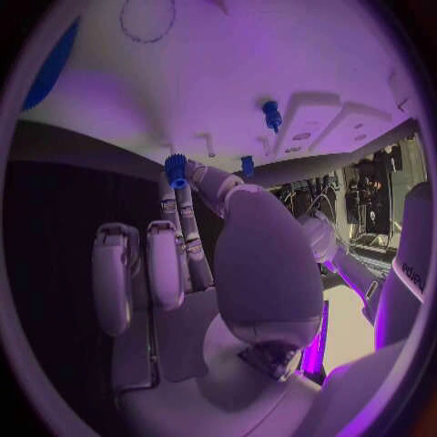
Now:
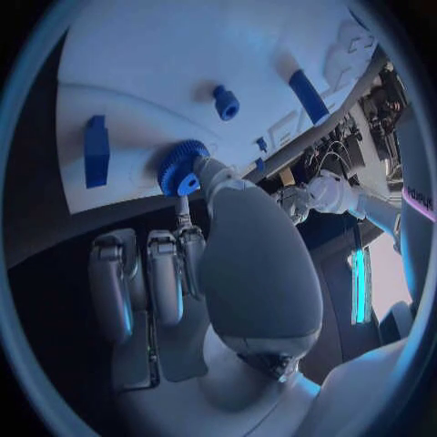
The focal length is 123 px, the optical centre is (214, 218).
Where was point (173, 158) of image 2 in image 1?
moved
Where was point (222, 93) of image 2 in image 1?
moved
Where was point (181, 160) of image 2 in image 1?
moved
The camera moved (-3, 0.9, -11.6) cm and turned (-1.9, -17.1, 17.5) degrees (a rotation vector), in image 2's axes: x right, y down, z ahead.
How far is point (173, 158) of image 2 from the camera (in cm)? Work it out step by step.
In image 1: it moved, so can't triangulate
Depth by eye ≈ 10.7 cm
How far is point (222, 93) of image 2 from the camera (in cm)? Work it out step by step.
In image 1: it moved, so can't triangulate
Depth by eye ≈ 5.6 cm
